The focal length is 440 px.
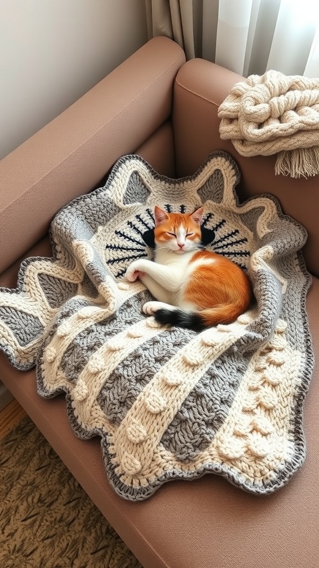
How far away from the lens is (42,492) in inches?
48.9

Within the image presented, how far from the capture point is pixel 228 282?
1.01 m

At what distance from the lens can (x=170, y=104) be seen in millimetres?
1232

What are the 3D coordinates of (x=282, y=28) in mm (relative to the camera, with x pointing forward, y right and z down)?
(1178, 326, -677)

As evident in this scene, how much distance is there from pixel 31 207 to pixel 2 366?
37cm

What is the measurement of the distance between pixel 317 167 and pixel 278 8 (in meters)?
0.52

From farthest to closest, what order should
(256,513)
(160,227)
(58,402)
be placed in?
(160,227), (58,402), (256,513)

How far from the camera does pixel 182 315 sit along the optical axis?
981 millimetres

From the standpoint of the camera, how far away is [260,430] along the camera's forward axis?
829mm

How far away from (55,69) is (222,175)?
0.56 meters

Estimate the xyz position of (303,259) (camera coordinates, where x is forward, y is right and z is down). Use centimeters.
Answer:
(113, 37, -6)

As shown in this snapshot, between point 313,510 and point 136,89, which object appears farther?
point 136,89

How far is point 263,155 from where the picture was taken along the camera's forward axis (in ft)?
3.49

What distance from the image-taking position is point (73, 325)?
3.14 feet

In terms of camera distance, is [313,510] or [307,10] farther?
[307,10]

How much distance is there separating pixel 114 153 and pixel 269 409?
73 centimetres

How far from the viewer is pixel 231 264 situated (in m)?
1.06

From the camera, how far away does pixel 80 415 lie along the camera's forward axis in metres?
0.90

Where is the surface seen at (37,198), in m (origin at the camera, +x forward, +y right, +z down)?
(1.04, -0.28, -0.20)

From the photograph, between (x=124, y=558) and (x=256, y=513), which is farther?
(x=124, y=558)

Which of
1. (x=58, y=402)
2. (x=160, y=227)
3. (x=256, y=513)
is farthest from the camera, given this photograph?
(x=160, y=227)

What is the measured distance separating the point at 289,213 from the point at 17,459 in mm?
1036

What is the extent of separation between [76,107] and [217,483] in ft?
3.06
